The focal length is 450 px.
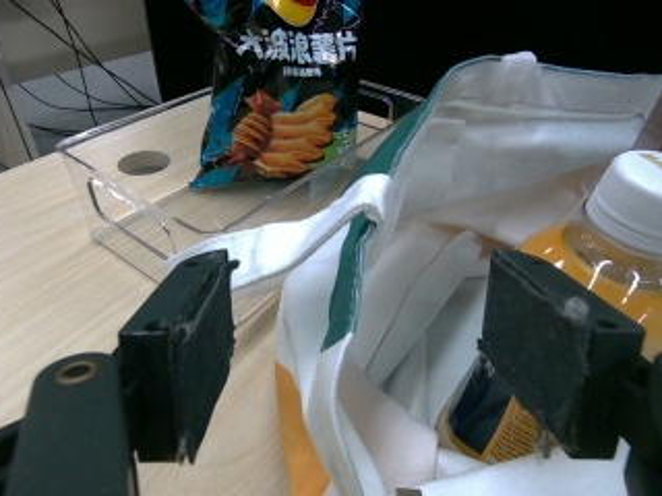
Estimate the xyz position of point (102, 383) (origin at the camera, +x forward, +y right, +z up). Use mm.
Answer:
(61, -31, -18)

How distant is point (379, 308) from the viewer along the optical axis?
0.929 feet

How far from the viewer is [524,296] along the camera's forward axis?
8.6 centimetres

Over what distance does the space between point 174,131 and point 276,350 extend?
31.8 centimetres

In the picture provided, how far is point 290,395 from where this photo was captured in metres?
0.232

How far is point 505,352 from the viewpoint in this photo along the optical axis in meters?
0.094

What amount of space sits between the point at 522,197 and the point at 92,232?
32.2cm

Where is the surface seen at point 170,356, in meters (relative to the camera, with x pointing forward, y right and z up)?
(0.068, -0.024, -0.016)

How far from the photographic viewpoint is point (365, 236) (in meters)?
0.138

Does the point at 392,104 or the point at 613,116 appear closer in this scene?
the point at 613,116

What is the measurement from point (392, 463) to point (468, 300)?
0.485 ft

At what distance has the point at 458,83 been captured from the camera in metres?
0.237

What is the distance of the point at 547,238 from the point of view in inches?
5.76

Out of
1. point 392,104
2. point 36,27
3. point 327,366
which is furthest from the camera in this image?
point 36,27

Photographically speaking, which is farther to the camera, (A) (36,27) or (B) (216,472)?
(A) (36,27)

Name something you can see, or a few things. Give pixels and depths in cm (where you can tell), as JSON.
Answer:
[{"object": "orange drink bottle", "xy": [632, 249], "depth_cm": 12.4}, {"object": "clear plastic tray", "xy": [125, 207]}, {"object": "blue chips bag", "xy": [286, 94], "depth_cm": 33.8}, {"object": "white tote bag", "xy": [425, 238], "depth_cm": 33.6}]

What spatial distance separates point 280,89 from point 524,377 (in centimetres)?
29.7

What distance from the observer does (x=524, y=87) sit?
0.273 metres
